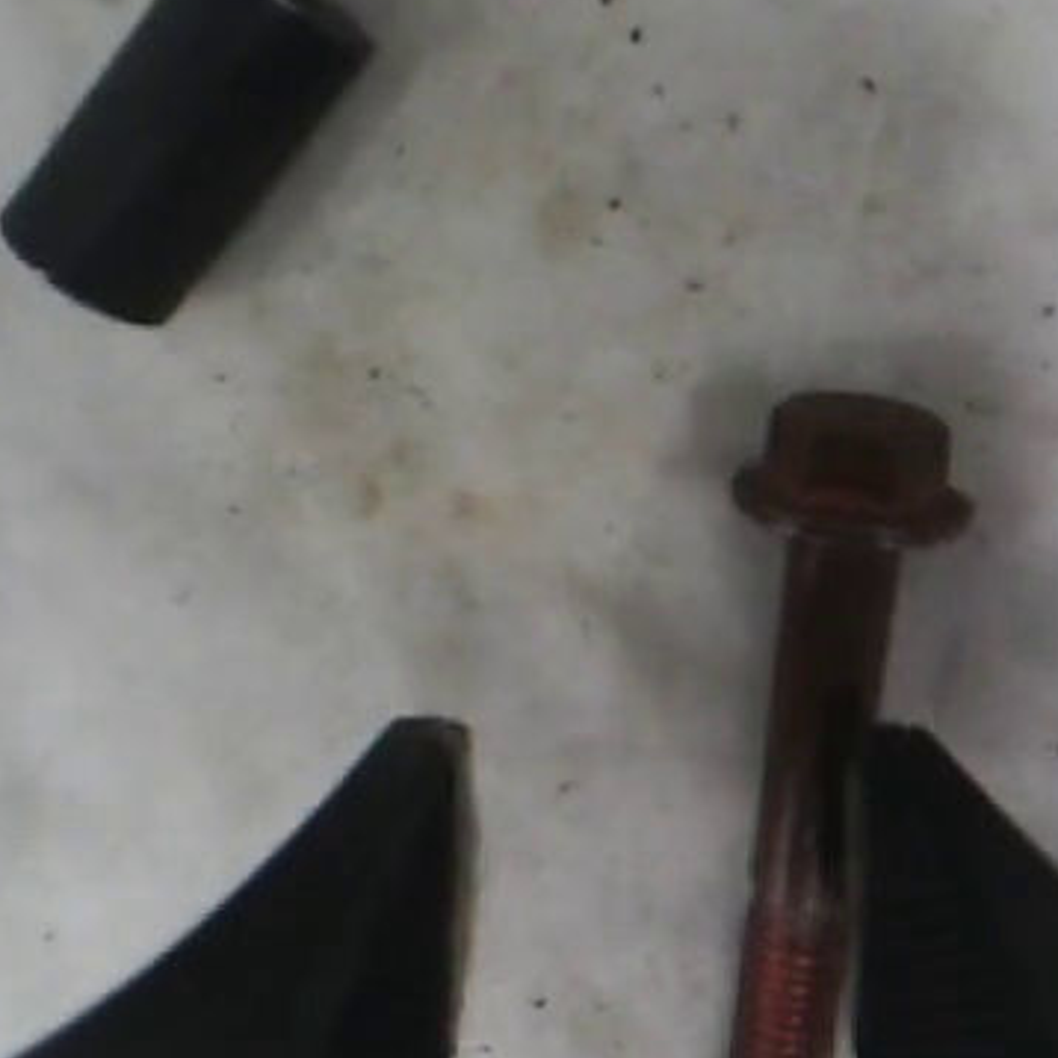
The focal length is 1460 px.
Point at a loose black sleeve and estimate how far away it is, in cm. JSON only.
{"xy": [181, 125], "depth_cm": 13.0}
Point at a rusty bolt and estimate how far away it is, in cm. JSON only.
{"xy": [831, 737], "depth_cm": 12.8}
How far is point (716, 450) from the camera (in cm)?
14.0
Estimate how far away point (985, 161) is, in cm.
13.2
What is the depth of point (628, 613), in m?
0.144
